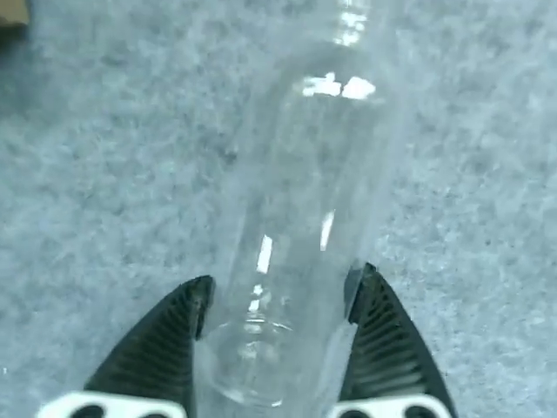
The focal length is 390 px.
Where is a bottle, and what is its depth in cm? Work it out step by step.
Pixel: (319, 138)
Opposite edges: (242, 185), (379, 218)
Apparent size = sqrt((379 - 242)**2 + (218 - 185)**2) = 141 px
Real size ~ 4.6 cm
Depth = focal length * real size / apparent size = 390 * 4.6 / 141 = 12.7 cm
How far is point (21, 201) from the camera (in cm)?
12.4
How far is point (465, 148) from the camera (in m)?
0.123
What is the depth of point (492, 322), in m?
0.143
